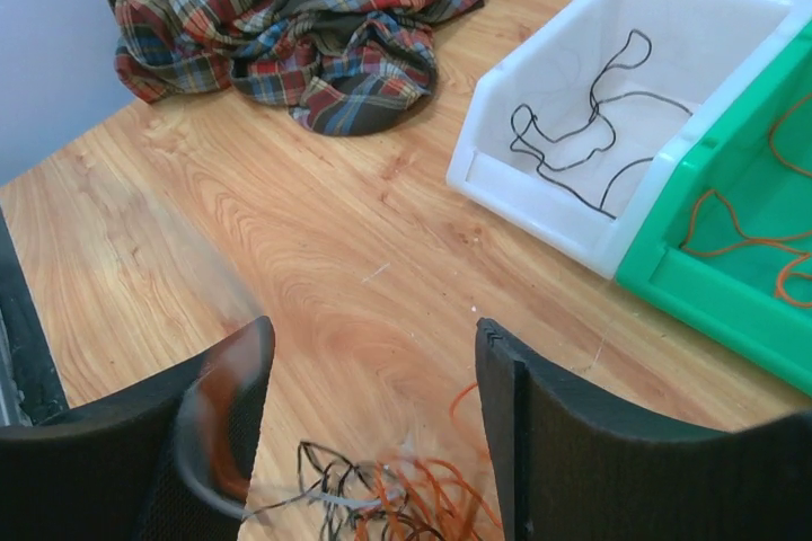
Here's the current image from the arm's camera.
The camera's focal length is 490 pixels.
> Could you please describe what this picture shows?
A gripper's two dark jaws are over a wood-grain tabletop with a tangle of black and orange cords between them, a crumpled plaid cloth at the top, and a white bin and a green bin holding cords on the right.
> Could you estimate how far the white bin @ 530,207 is from the fingertips of the gripper? Reply in plain English.
Straight-line range from the fingertips to the white bin @ 530,207: 6.3 inches.
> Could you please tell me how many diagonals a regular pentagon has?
A regular pentagon has five diagonals.
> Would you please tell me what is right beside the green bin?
The white bin is right beside it.
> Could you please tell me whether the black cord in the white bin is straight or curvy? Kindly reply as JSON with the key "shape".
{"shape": "curvy"}
> Report the distance the green bin @ 733,310 lies ahead of the fingertips along the gripper's heading. Use a full sentence.
Moving straight along its axis, the tool tip reaches the level of the green bin @ 733,310 after 1.7 inches.
> If I wanted my jaws lined up with the green bin @ 733,310, how far would I slide sideways? Use a full sentence.
Centering the tool tip on the green bin @ 733,310 calls for a sideways translation of 6.2 inches to the right.
